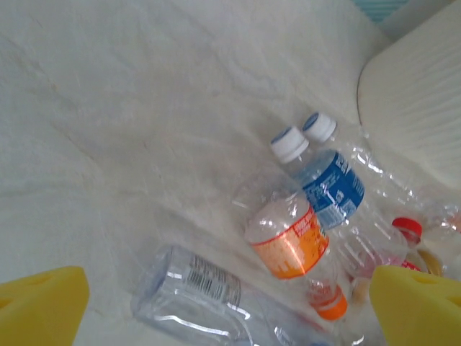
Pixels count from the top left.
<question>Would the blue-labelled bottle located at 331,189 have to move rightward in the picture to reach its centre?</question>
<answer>no</answer>
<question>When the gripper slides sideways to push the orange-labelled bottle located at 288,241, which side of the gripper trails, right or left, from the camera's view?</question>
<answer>left</answer>
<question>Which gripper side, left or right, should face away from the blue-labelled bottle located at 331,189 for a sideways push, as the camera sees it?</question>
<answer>left</answer>
